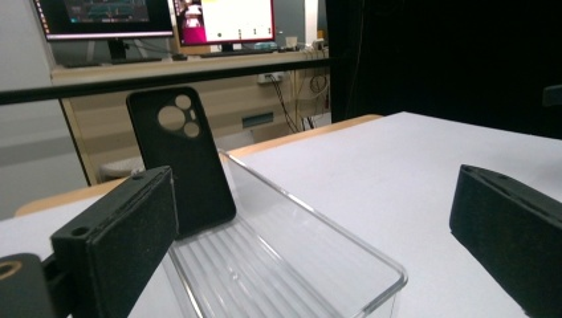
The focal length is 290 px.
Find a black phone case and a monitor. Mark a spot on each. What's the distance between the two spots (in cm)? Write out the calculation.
Black phone case: pixel (176, 142), depth ≈ 31.8 cm
Monitor: pixel (222, 23), depth ≈ 174.9 cm
Offset in the image plane ≈ 84.7 cm
Depth offset = 174.9 − 31.8 = 143.1 cm
Straight-line distance = √(offset in the image plane² + depth offset²) = √(84.7² + 143.1²) = 166.3 cm
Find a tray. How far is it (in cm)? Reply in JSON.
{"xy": [277, 264], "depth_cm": 26.2}
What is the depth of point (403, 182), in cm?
39.9
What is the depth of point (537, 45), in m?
0.949
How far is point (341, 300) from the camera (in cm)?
21.5
